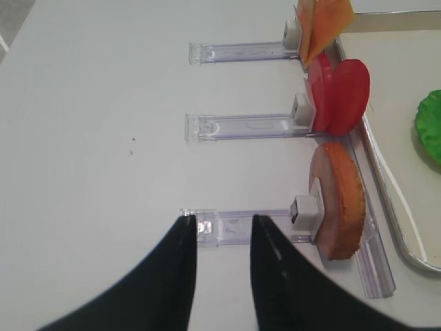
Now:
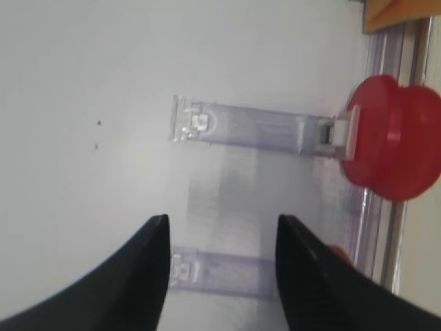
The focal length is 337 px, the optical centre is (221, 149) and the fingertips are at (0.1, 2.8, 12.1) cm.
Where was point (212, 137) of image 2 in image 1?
[217, 135]
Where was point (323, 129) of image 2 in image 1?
[293, 111]
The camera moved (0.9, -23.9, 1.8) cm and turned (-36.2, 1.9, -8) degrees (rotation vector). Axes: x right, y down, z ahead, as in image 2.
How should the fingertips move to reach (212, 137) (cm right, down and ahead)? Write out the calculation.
Same point in image 1: (217, 135)
Lens distortion: small
Corrected for the turn = (217, 135) rotated by (36.2, -1.9, 8) degrees = (223, -121)
Disparity in y = -121 - 137 = -258 px
Pixels from centre = -121 - 149 = -270 px
Depth = (focal length * move down - pixels from centre * move ahead) / disparity = (337 * (-23.9) - (-270) * 1.8) / (-258) = (-8054.3 - (-486)) / (-258) = -7568.3 / (-258) = 29.3 cm
Right of the camera = (x - centre x) * depth / focal length = (212 - 221) * 29.3 / 337 = -0.8 cm
Down from the camera = (y - centre y) * depth / focal length = (137 - 149) * 29.3 / 337 = -1.0 cm
Offset = (right, down, depth) - fingertips = (-0.8, -1.0, 29.3) - (0.1, 2.8, 12.1) = (-0.9, -3.8, 17.2) cm
Between the fingers? no
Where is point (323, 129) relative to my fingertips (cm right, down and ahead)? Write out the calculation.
Same point in image 1: (293, 111)
Lens distortion: small
Corrected for the turn = (293, 111) rotated by (36.2, -1.9, 8) degrees = (328, -143)
Disparity in y = -143 - 129 = -272 px
Pixels from centre = -143 - 149 = -292 px
Depth = (focal length * move down - pixels from centre * move ahead) / disparity = (337 * (-23.9) - (-292) * 1.8) / (-272) = (-8054.3 - (-525.6)) / (-272) = -7528.7 / (-272) = 27.7 cm
Right of the camera = (x - centre x) * depth / focal length = (323 - 221) * 27.7 / 337 = 8.4 cm
Down from the camera = (y - centre y) * depth / focal length = (129 - 149) * 27.7 / 337 = -1.6 cm
Offset = (right, down, depth) - fingertips = (8.4, -1.6, 27.7) - (0.1, 2.8, 12.1) = (8.3, -4.4, 15.6) cm
Between the fingers? no
